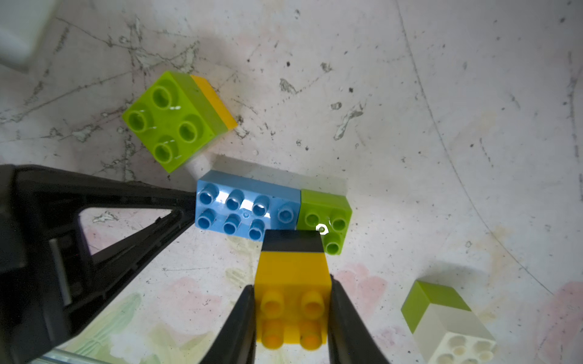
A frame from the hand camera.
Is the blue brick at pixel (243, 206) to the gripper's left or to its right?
Left
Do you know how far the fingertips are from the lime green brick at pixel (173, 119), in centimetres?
9.3cm
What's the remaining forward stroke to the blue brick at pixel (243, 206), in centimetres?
4.2cm
